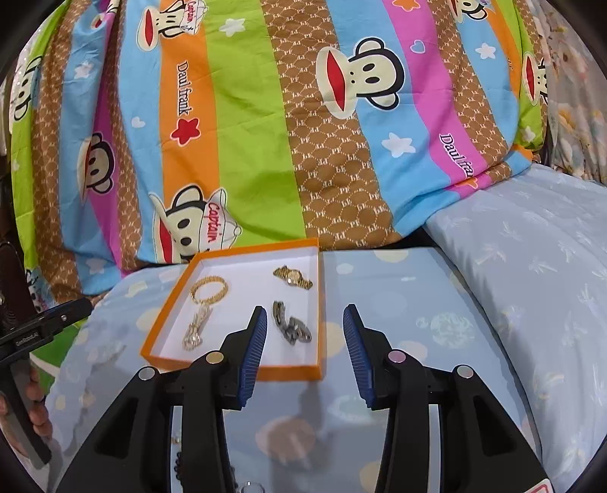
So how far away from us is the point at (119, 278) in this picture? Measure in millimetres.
502
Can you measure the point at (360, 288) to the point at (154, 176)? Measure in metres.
0.457
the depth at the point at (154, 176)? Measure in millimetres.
404
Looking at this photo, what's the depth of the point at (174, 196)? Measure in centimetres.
41.8
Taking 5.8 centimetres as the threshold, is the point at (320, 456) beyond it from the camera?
Yes
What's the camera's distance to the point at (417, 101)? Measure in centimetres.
38.2
